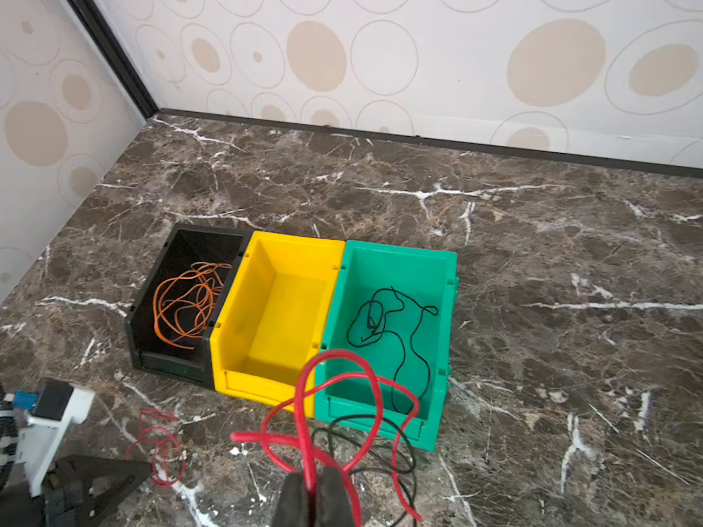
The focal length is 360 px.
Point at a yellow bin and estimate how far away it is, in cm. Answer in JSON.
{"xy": [268, 329], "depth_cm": 46.9}
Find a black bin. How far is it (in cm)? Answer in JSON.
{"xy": [193, 243], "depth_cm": 50.6}
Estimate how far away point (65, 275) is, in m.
0.605
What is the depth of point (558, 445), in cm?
34.6
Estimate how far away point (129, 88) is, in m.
0.774
